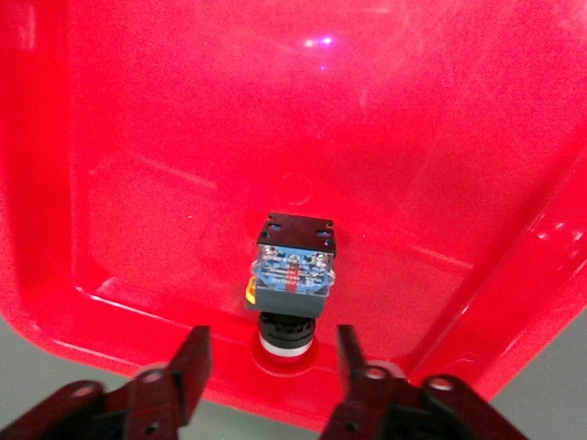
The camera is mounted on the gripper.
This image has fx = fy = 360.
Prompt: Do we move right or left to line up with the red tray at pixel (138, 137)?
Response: Left, judging by the image.

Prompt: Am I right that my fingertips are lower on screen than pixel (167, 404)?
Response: No.

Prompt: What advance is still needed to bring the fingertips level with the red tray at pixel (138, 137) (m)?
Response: 0.007 m from the fingertips.

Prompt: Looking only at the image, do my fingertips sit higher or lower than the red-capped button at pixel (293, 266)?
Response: The fingertips are lower in the image.

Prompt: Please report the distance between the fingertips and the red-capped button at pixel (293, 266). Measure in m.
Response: The gap is 0.049 m.

